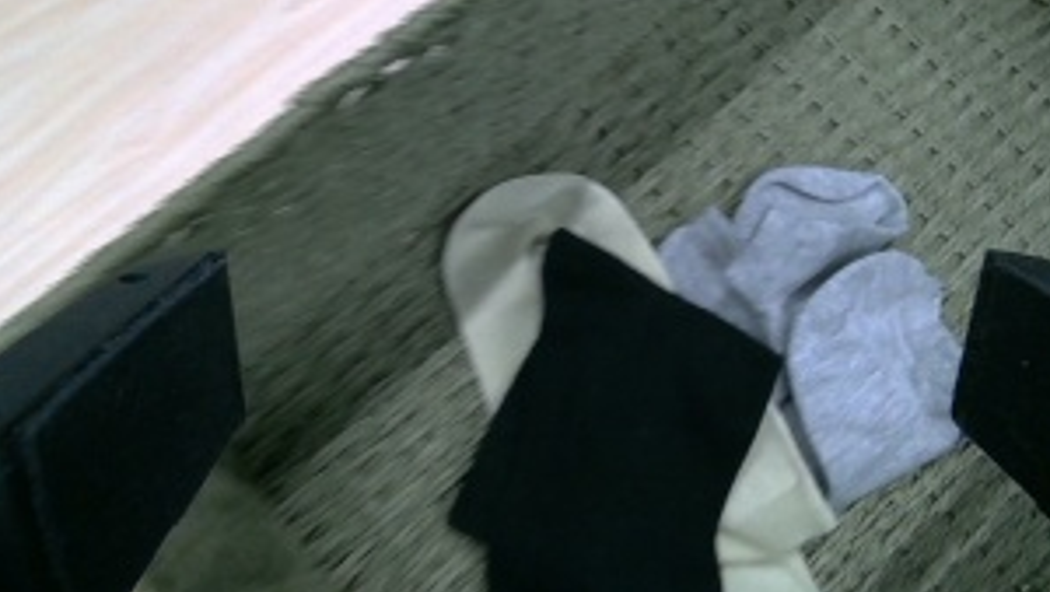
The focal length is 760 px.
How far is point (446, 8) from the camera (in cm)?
18.6
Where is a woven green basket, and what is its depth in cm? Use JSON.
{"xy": [985, 26], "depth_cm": 32.0}
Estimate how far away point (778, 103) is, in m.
0.308
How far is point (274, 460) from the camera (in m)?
0.267
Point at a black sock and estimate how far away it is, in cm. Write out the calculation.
Location: (617, 439)
Opposite edges: (488, 433), (718, 517)
Size in pixels = sqrt((718 - 488)^2 + (517 - 433)^2) = 245 px
Actual size ≈ 8.1 cm
Distance from the camera = focal length * actual size / size in pixels = 760 * 8.1 / 245 = 25.1 cm
